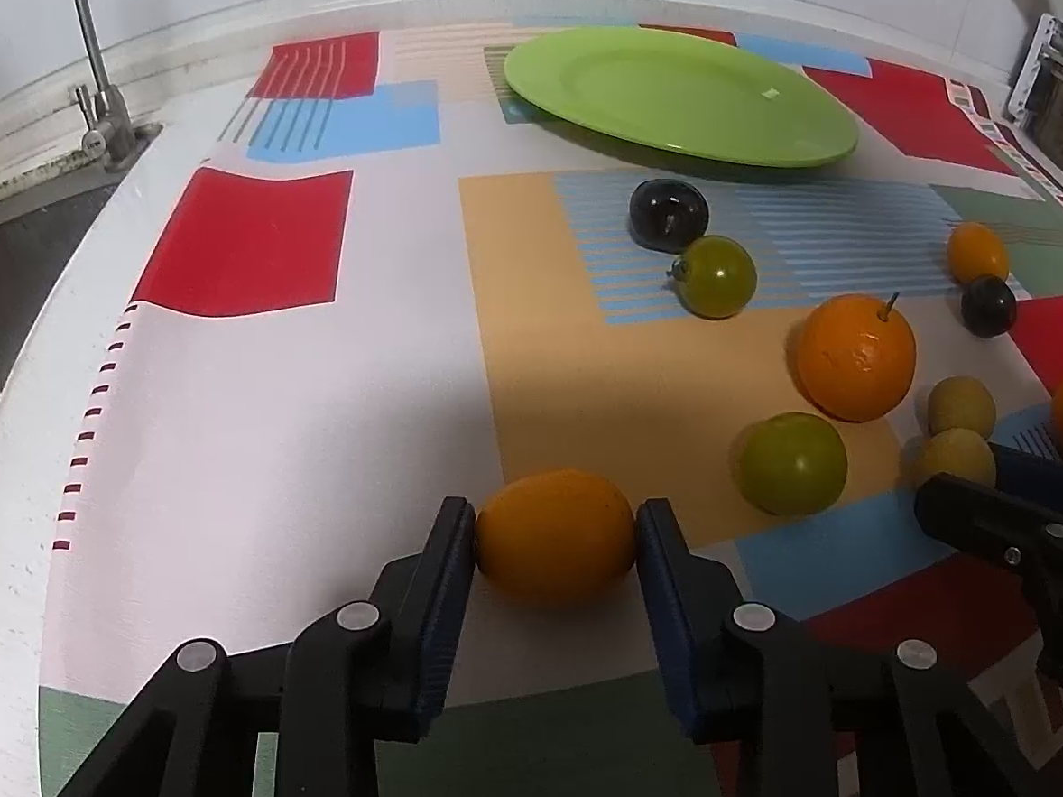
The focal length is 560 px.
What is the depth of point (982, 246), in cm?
19.8
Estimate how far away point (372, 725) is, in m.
0.064
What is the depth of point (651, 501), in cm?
11.3
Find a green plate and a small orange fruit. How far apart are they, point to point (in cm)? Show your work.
Green plate: pixel (679, 93), depth ≈ 31.2 cm
Small orange fruit: pixel (556, 535), depth ≈ 10.5 cm
Offset across the image ≈ 22.2 cm
Depth offset = 31.2 - 10.5 = 20.7 cm
Straight-line distance = sqrt(offset across the image^2 + depth offset^2) = sqrt(22.2^2 + 20.7^2) = 30.4 cm
